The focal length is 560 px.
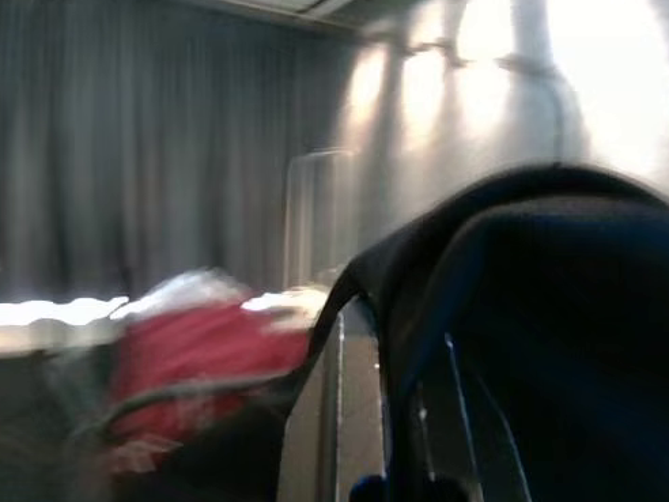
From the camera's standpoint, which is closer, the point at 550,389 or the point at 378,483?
the point at 378,483

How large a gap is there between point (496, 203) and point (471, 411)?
0.04 meters

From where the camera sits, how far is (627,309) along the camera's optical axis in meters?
0.09

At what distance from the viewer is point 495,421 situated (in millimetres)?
71

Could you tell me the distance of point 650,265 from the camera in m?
0.08

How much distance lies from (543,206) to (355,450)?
0.162ft

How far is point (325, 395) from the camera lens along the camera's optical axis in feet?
0.24

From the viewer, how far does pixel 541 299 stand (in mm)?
87

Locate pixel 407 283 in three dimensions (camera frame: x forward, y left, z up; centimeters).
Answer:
(8.8, -1.1, -0.5)

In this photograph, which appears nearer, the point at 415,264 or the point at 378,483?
the point at 378,483

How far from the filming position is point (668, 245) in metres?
0.08

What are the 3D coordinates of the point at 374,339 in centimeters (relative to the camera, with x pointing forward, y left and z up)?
(8.1, -0.6, -1.3)

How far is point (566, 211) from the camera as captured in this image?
8.7cm

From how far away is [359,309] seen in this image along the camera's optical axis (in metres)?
0.09

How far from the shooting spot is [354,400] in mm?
73

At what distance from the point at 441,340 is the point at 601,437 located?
32mm

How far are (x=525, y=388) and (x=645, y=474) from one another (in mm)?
22

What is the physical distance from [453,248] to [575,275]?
20mm

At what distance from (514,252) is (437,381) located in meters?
0.03

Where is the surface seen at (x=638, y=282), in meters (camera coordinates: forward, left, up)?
(0.085, -0.047, -0.005)
